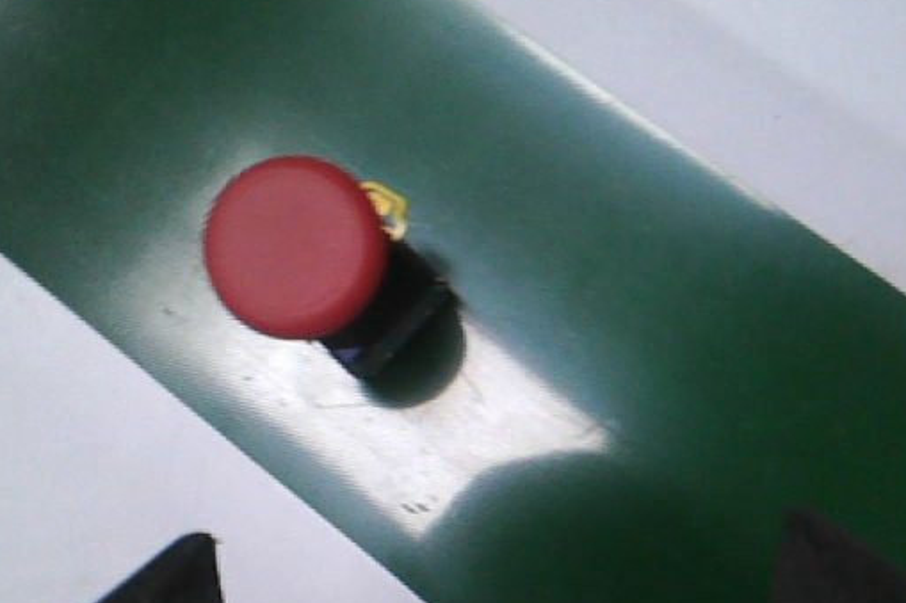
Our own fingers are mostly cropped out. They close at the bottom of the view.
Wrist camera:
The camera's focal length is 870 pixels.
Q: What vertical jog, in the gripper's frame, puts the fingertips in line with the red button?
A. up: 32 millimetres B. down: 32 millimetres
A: A
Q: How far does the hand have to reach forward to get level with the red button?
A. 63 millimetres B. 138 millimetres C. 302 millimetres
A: A
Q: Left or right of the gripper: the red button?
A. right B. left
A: B
